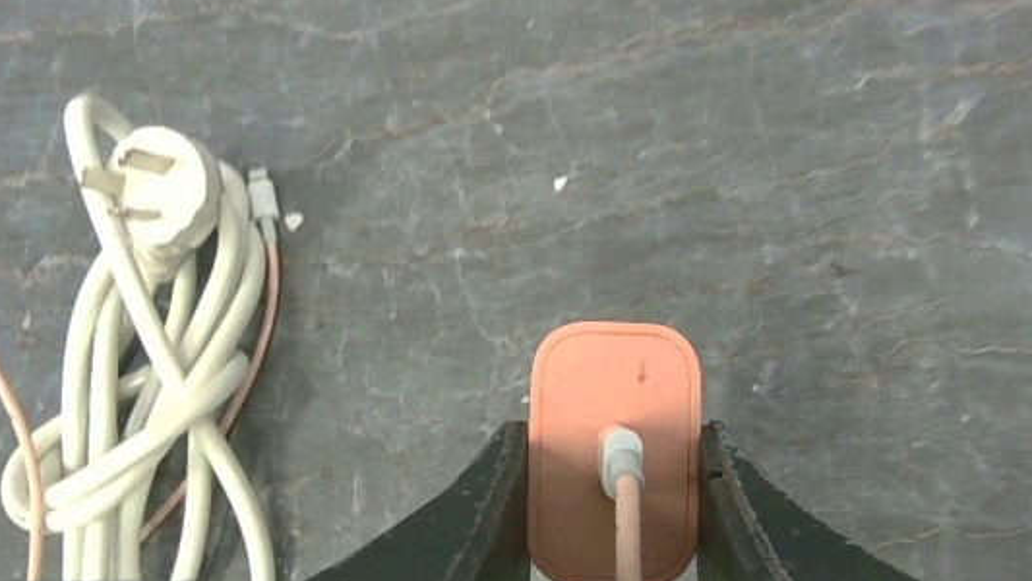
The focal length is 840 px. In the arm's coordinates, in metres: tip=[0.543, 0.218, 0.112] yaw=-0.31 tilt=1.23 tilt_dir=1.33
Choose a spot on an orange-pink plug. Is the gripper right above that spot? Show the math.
Orange-pink plug: at (591, 384)
Where the gripper would land: (616, 437)
Error right in the image ≈ -0.002 m
Error up in the image ≈ 0.005 m
Image right, in the arm's axes = (cos(yaw), sin(yaw)) = (cos(-0.31), sin(-0.31)) = (0.952, -0.305)
Image up, in the arm's axes = (-sin(yaw), cos(yaw)) = (0.305, 0.952)
Move = error right × image right + error up × image up = -0.002 × (0.952, -0.305) + 0.005 × (0.305, 0.952) = (0.000, 0.005) m
Goal = tip + move = (0.543, 0.218) + (0.000, 0.005) = (0.543, 0.223) m
Distance to move = √(0.000² + 0.005²) = 0.005 m
Lined up (within 0.02 m)? 0.005 < 0.02, so yes
